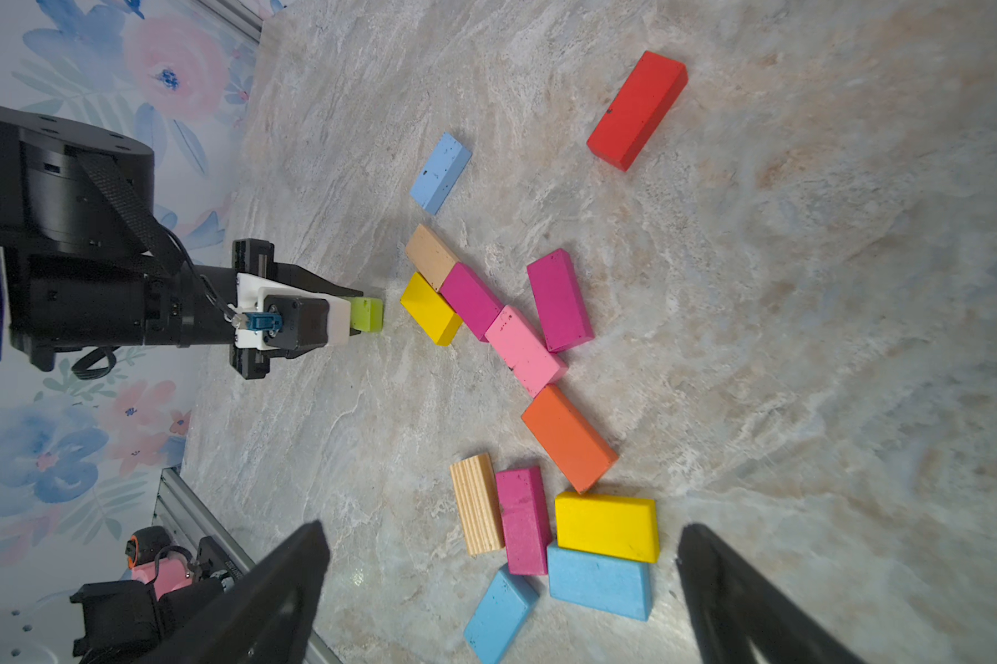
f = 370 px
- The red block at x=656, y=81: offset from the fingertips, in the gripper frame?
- 8.9 cm right, then 11.5 cm up, then 21.0 cm forward
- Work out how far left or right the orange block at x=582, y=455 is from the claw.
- 4.3 cm right
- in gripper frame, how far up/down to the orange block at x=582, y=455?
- 7.8 cm down
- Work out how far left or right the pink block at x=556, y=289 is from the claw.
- 3.0 cm right
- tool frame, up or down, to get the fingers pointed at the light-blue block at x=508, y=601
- down
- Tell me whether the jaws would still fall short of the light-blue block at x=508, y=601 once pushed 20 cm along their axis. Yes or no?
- no
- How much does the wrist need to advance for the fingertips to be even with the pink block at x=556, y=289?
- about 17.6 cm
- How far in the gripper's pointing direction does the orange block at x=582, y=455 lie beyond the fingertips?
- about 11.1 cm
